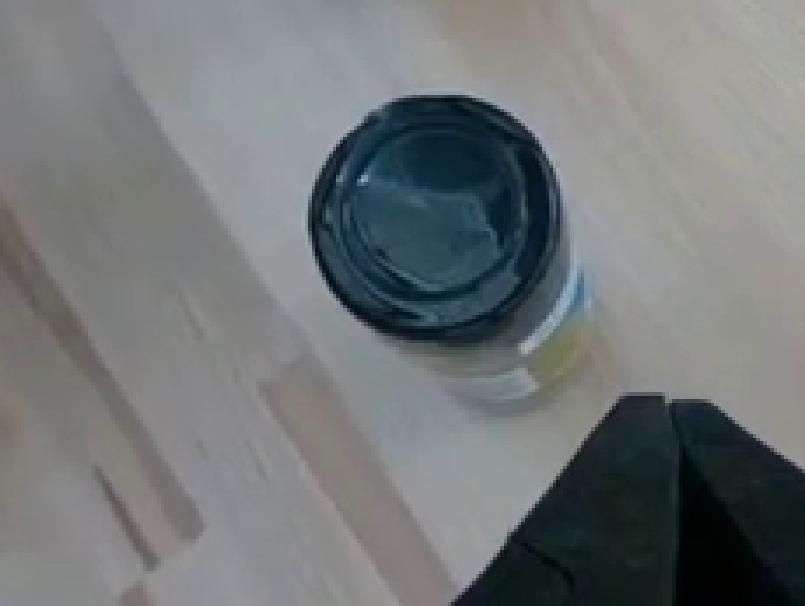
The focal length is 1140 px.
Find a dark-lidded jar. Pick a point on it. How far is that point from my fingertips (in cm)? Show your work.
Where the fingertips would meet: at (674, 445), depth ≈ 10.9 cm
Dark-lidded jar: at (439, 208), depth ≈ 20.0 cm
Ahead = object depth − fingertip depth = 20.0 − 10.9 = 9.1 cm
Right of the fingertips ≈ -3.3 cm
Down from the fingertips ≈ -2.6 cm
Distance = √(ahead² + right² + down²) = √(9.1² + (-3.3)² + (-2.6)²) = 10.0 cm
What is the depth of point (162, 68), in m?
0.322
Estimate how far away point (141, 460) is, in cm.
44.4
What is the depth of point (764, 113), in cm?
30.3
